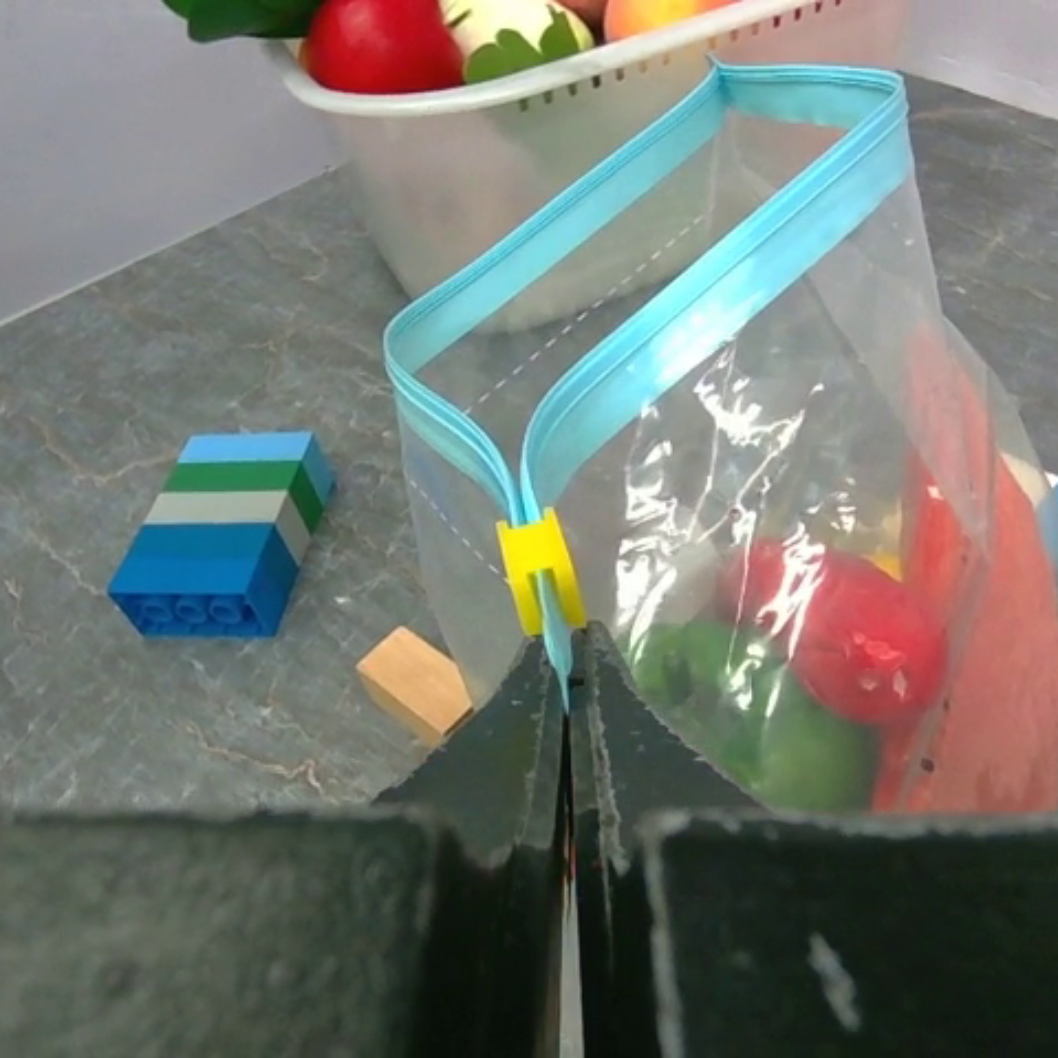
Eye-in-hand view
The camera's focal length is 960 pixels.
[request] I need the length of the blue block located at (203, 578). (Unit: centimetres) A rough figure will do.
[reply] 7
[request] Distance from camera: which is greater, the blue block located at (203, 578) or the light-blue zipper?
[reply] blue block
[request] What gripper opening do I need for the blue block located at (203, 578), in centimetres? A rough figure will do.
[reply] 5
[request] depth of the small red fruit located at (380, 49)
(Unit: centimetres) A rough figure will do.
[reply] 45
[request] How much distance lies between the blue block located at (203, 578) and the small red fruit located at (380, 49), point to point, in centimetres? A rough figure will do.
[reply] 26
